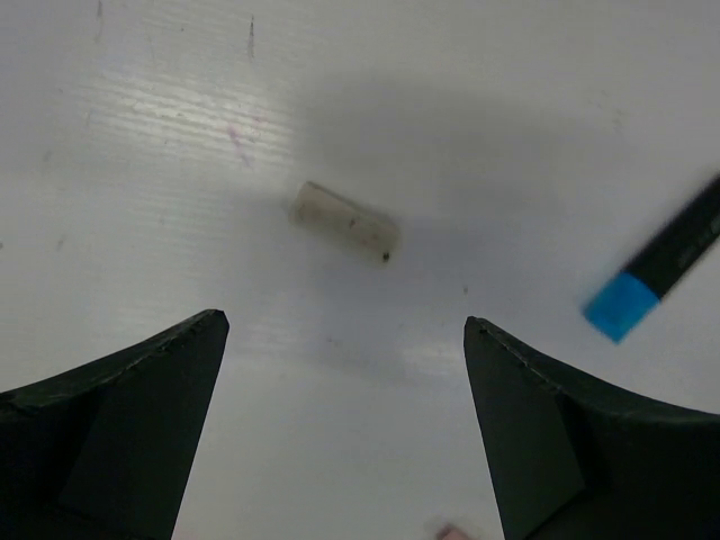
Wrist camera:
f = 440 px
Q: Tell me whether the jaws would still fall short of the small whitish eraser located at [358, 230] once pushed 5.9 inches along their axis.
(a) No (b) Yes
A: a
Q: Looking at the image, is the blue-ended black marker situated on the gripper's left or right?
(a) right (b) left
A: a
Q: Gripper aimed at the small whitish eraser located at [358, 230], within 0.6 inches?
(a) No (b) Yes
A: a
